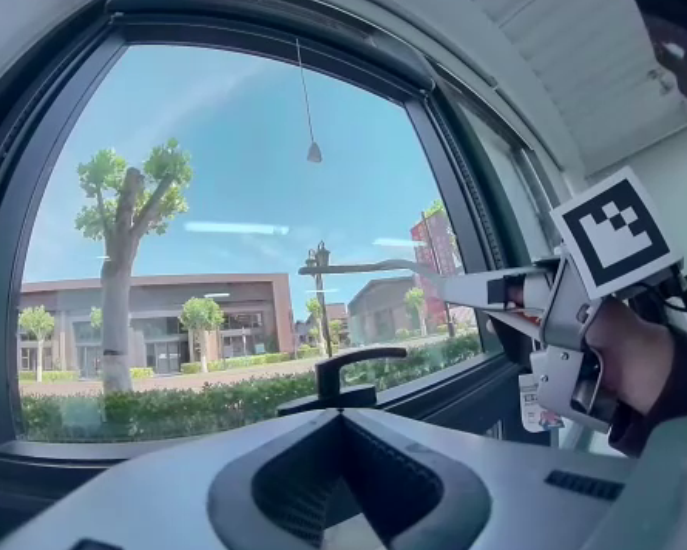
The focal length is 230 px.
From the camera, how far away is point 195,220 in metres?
0.304

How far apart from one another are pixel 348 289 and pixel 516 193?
5.550 feet

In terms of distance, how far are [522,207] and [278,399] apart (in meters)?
1.844

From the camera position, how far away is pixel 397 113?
633mm

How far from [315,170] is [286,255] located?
190mm

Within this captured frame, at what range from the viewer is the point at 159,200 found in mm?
290

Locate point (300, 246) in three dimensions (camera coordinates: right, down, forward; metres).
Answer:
(-0.069, -0.046, 0.367)

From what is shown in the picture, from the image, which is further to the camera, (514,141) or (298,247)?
(514,141)

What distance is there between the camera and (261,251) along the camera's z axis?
336 millimetres

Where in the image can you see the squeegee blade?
(369,268)

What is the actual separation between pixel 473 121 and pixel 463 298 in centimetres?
184.0

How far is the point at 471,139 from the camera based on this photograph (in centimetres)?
52.6

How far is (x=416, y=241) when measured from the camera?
490 mm

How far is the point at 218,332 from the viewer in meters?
0.274

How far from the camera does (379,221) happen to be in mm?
461

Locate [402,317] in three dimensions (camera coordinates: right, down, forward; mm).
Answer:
(108, 77, 415)

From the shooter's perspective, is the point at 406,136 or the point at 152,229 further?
the point at 406,136

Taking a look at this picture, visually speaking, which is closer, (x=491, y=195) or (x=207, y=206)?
(x=207, y=206)
